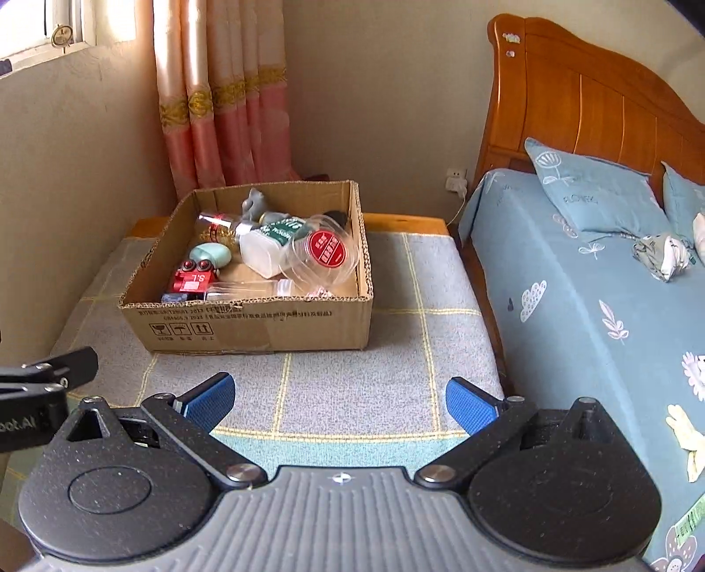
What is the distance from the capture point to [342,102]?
3.471 feet

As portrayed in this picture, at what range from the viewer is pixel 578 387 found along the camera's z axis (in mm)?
513

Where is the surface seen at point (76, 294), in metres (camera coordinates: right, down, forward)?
(-0.408, -0.012, 0.385)

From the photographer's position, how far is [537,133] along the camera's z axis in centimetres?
90.1

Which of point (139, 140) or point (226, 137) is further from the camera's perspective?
point (226, 137)

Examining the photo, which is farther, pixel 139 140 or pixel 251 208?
pixel 139 140

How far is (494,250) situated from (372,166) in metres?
0.60

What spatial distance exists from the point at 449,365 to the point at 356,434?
125mm

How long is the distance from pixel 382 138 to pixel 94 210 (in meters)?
1.06

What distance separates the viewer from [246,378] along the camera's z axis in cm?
31.5

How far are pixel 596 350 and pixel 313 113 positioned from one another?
1.17 meters

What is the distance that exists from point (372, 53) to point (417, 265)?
3.151 ft

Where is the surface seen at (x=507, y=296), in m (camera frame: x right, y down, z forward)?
(0.479, -0.016, 0.861)

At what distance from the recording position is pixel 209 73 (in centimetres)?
49.9

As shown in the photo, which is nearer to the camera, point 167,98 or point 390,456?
point 390,456

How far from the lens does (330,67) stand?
96.0 centimetres

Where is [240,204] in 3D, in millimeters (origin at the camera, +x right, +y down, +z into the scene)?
(-153, -148, 468)

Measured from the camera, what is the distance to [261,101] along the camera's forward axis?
0.78 m

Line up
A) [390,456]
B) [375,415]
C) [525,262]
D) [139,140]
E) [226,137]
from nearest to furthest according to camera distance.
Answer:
1. [390,456]
2. [375,415]
3. [139,140]
4. [226,137]
5. [525,262]

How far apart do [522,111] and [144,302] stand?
1200 millimetres

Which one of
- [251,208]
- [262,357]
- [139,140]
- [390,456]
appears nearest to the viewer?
[390,456]

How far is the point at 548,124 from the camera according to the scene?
873 millimetres

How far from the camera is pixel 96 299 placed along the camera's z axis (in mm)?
379
